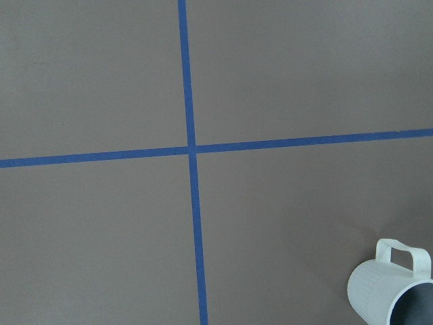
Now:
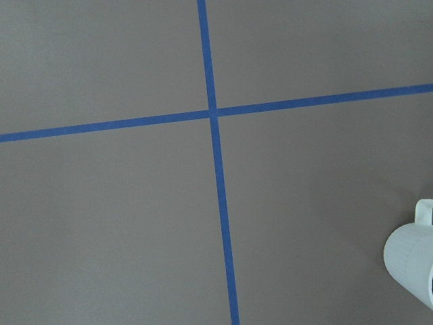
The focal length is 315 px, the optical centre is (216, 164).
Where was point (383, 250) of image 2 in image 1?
[347, 285]
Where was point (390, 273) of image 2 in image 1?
[352, 307]
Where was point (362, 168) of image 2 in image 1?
[330, 207]
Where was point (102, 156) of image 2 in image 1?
[78, 188]
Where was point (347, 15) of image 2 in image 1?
[319, 64]
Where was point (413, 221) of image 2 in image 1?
[374, 258]
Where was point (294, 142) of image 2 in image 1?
[268, 180]
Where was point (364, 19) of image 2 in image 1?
[334, 70]
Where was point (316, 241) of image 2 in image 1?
[286, 275]
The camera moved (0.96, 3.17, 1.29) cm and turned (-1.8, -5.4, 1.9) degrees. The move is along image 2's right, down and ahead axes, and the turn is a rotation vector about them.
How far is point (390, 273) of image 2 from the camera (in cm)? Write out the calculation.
Match in image 1: (352, 307)
Lens distortion: small
Corrected for the turn = (352, 307) rotated by (1.8, 5.4, -1.9) degrees = (391, 296)
Disparity in y = 296 - 273 = 23 px
Pixels from centre = 296 - 164 = 132 px
Depth = (focal length * move down - pixels from centre * move ahead) / disparity = (315 * 3.17 - 132 * 1.29) / 23 = (998.55 - 170.28) / 23 = 828.27 / 23 = 36.0 cm
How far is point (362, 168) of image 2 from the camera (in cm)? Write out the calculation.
Match in image 1: (330, 207)
Lens distortion: small
Corrected for the turn = (330, 207) rotated by (1.8, 5.4, -1.9) degrees = (366, 194)
Disparity in y = 194 - 168 = 26 px
Pixels from centre = 194 - 164 = 30 px
Depth = (focal length * move down - pixels from centre * move ahead) / disparity = (315 * 3.17 - 30 * 1.29) / 26 = (998.55 - 38.7) / 26 = 959.85 / 26 = 36.9 cm
